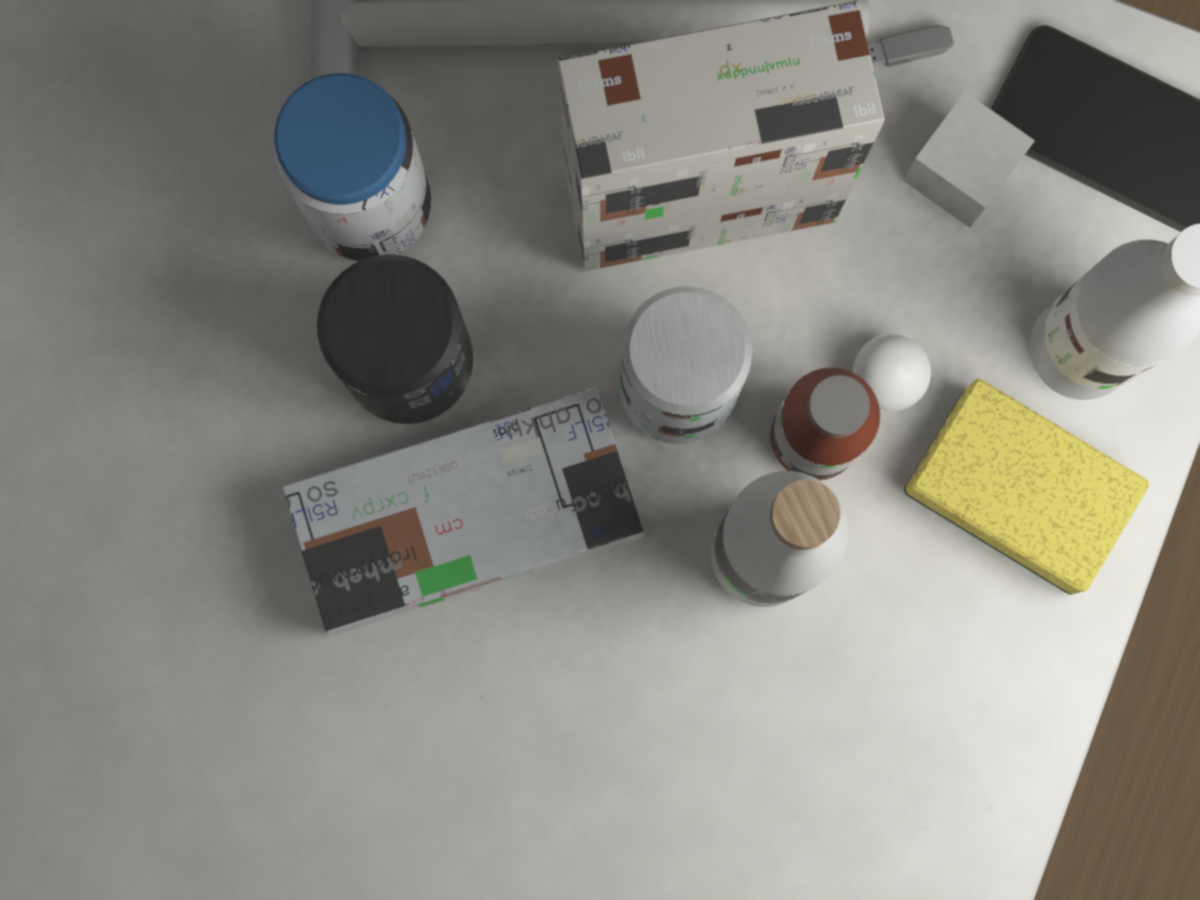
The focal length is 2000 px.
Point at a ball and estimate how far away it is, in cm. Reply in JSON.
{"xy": [894, 371], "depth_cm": 108.5}
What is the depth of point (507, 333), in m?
1.13
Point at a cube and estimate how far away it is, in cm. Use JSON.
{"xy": [967, 159], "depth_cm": 109.6}
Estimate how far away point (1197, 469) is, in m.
2.02
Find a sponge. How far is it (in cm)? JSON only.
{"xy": [1026, 487], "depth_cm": 108.7}
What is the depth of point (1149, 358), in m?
0.99
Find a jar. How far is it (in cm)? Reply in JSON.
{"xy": [352, 166], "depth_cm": 100.3}
